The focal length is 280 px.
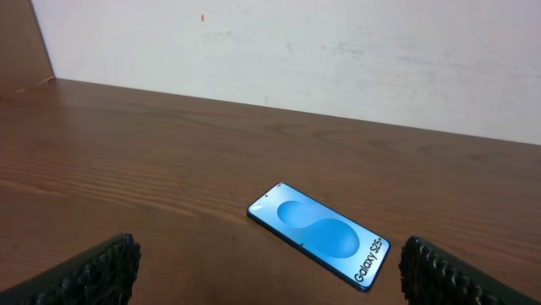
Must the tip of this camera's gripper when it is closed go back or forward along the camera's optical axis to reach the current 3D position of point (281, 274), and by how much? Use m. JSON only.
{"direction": "forward", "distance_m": 0.171}

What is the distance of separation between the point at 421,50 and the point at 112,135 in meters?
0.58

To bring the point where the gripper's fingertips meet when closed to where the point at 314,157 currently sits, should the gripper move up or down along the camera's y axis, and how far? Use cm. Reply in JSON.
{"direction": "up", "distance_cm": 2.7}

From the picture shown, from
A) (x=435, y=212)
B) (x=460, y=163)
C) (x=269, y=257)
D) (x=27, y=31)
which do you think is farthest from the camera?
(x=27, y=31)

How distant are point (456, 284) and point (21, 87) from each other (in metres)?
0.74

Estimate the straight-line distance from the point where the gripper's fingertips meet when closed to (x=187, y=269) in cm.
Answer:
19.8

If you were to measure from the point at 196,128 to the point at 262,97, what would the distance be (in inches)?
6.80

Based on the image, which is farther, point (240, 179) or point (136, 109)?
point (136, 109)

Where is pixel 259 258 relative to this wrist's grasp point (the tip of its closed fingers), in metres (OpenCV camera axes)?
(-0.012, 0.074, 0.184)

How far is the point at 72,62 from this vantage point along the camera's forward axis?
0.59 meters

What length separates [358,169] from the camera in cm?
43.8

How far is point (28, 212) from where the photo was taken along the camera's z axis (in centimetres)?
29.3

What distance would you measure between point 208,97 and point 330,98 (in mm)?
266

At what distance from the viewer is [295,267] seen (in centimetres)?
27.5

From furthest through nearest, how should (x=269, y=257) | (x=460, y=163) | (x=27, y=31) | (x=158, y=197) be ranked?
(x=27, y=31), (x=460, y=163), (x=158, y=197), (x=269, y=257)

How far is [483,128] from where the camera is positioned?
0.60 metres

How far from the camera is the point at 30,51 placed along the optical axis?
0.54m

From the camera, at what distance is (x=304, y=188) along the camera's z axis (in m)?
0.38

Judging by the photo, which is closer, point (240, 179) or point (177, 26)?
point (240, 179)

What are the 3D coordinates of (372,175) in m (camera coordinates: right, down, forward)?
(0.156, 0.035, 0.428)

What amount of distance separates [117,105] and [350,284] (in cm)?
51.1

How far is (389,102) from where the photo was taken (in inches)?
22.95

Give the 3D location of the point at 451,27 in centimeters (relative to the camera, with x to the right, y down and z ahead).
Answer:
(33.1, -23.2, 50.2)

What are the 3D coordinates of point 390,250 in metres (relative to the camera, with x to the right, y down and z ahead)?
(0.132, 0.109, 0.307)

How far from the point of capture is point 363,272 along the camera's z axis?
0.27 metres

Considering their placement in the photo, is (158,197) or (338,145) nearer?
(158,197)

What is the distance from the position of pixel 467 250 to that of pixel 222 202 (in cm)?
29.7
